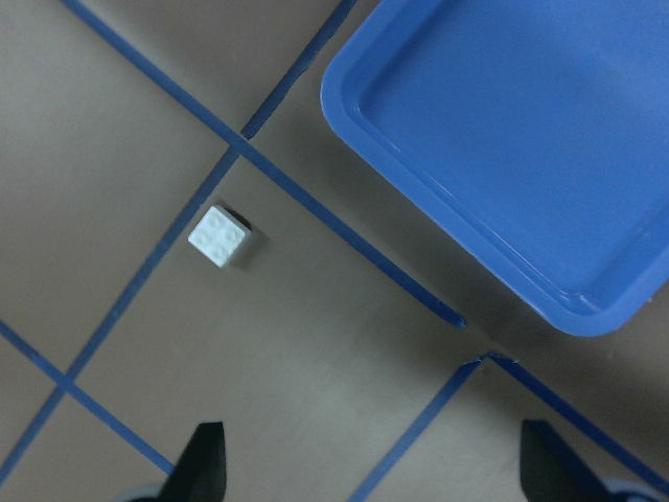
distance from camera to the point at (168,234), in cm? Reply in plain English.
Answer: The point at (168,234) has a depth from the camera of 37.8 cm.
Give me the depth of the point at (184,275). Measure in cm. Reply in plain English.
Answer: In this image, the depth of the point at (184,275) is roughly 38.1 cm.
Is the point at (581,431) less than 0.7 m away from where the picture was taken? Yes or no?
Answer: yes
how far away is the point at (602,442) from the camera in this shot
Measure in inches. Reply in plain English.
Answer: The point at (602,442) sits 14.4 in from the camera.
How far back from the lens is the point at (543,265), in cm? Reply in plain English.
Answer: The range from the camera to the point at (543,265) is 35.6 cm.
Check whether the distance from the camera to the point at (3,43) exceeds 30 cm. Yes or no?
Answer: yes
